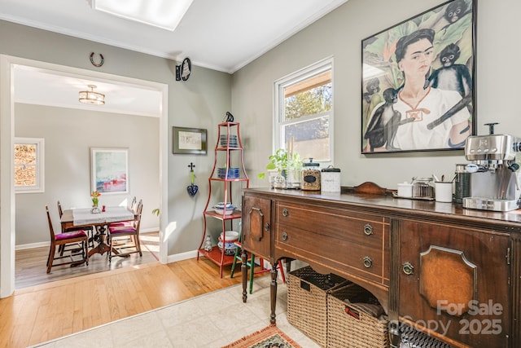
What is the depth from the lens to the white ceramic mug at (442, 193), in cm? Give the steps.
Edges: (443, 181), (443, 202)
Physical size across the view ≈ 11.6 cm
Apparent size = 202 - 181 = 21 px
Focal length ≈ 250 px
Depth = focal length × physical size / apparent size = 250 × 11.6 / 21 = 138.1 cm
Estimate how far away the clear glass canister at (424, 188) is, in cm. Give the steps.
Edges: (412, 188), (434, 188)
Physical size across the view ≈ 12.9 cm
Apparent size = 434 - 412 = 22 px
Depth = focal length × physical size / apparent size = 250 × 12.9 / 22 = 146.6 cm
